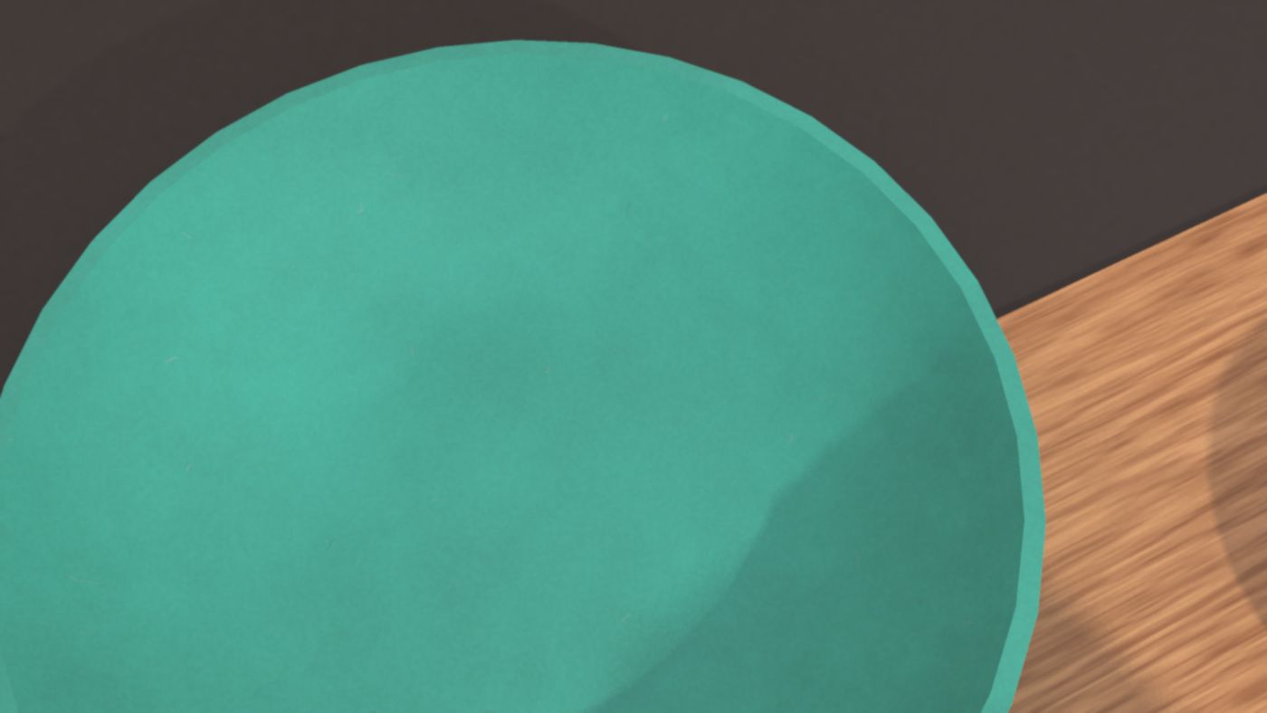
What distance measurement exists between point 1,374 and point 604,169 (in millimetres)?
113

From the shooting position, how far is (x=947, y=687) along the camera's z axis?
6.94 inches

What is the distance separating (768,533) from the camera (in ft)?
0.682

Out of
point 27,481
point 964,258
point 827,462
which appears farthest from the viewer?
point 964,258

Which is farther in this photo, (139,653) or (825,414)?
(825,414)

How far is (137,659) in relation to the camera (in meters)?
0.186

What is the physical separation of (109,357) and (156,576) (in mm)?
35

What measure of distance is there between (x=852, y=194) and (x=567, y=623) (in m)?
0.083

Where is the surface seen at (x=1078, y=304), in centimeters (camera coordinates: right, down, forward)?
(8.1, -0.9, 23.2)

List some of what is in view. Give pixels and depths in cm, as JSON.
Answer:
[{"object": "bowl", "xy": [519, 416], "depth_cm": 21.7}]

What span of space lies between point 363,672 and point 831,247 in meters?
0.102

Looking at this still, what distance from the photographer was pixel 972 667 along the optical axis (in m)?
0.174

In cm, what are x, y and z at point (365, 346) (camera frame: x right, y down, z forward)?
(-4.7, -0.2, 22.2)

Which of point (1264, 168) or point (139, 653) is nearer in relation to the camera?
point (139, 653)

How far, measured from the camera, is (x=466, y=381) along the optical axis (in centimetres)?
22.0

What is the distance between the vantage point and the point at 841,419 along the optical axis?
0.210 metres

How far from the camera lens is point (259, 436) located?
0.213 metres

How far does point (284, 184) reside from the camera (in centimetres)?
21.6
